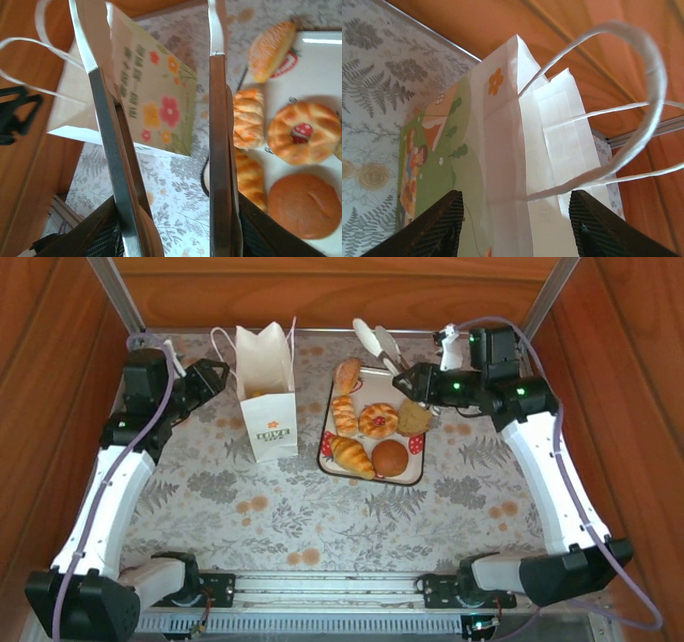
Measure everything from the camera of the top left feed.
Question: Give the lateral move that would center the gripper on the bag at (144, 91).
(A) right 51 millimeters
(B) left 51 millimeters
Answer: B

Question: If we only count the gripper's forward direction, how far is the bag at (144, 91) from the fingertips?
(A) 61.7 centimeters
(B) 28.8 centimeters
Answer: B

